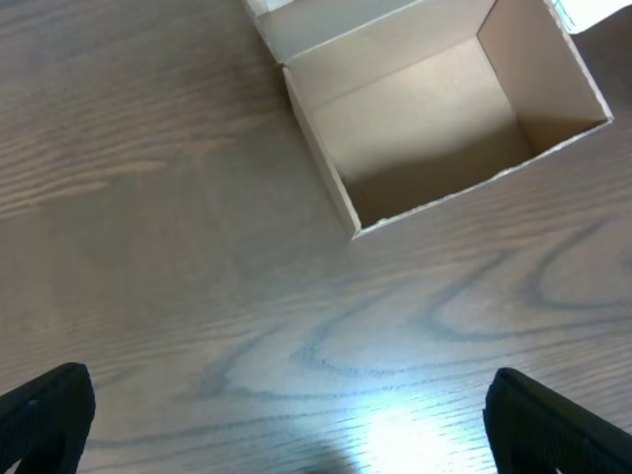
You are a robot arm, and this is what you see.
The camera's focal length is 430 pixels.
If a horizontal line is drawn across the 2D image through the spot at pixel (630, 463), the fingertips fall above it.
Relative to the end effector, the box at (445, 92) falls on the right.
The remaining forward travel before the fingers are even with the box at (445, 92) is 34.9 cm.
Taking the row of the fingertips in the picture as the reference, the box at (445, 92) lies above it.
